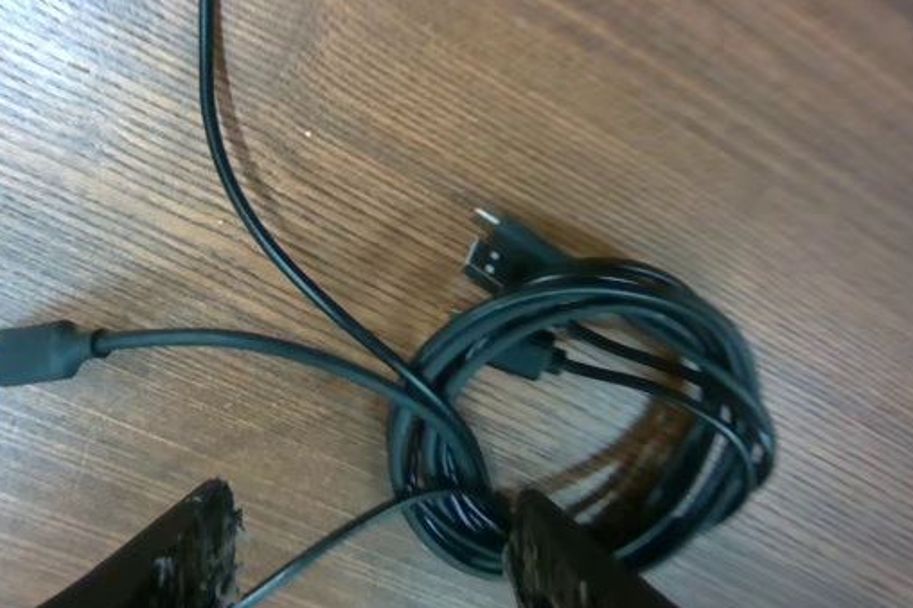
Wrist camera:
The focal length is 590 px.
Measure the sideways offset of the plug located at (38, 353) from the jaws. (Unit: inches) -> left: 3.2
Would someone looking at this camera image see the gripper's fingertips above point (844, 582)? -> yes
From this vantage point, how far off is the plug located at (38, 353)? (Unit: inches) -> 5.4
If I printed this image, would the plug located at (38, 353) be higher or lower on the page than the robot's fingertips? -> higher
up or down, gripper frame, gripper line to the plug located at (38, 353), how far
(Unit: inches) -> up: 0.1
